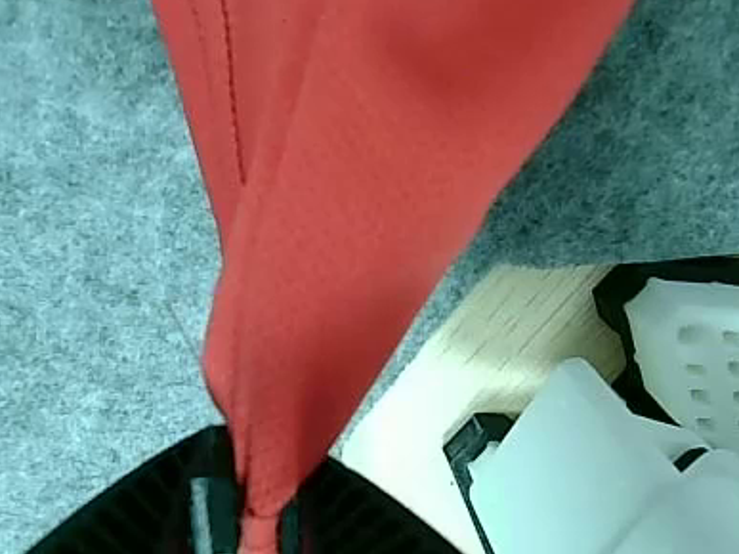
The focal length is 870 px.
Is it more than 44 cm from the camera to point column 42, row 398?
No
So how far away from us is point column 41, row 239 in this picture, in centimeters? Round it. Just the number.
18
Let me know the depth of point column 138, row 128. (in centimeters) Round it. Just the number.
17
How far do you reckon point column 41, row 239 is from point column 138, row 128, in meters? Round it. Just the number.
0.03
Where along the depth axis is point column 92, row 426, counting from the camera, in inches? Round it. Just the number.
8
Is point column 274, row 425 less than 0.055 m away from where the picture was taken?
No
